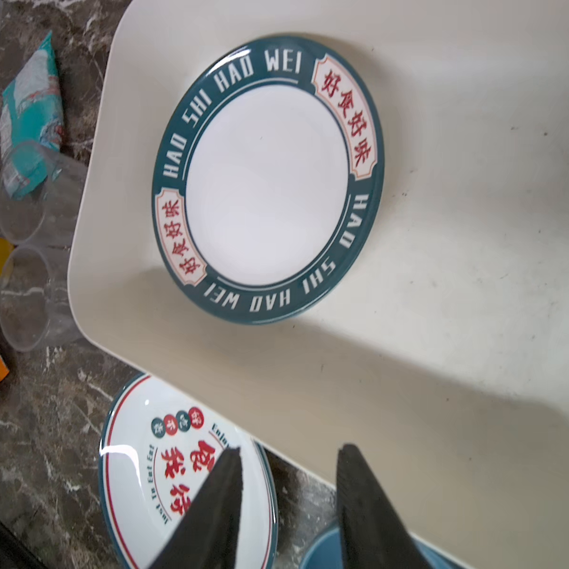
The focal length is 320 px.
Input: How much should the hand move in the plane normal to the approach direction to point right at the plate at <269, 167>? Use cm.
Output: You'd move 1.3 centimetres left and 5.0 centimetres up.
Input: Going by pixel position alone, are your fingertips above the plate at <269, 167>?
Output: No.
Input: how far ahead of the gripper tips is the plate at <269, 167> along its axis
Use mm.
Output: Estimated 198 millimetres.
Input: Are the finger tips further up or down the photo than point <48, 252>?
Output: The finger tips are further down in the photo.
